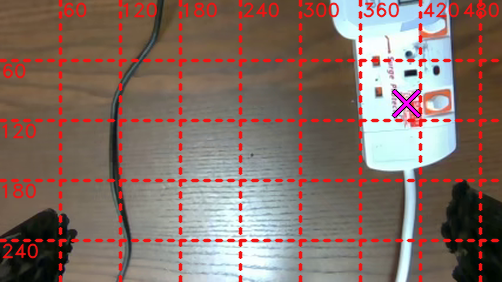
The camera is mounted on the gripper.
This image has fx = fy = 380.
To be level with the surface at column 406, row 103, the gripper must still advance 16.8 cm.
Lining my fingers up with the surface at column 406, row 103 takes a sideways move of 11.5 cm right.
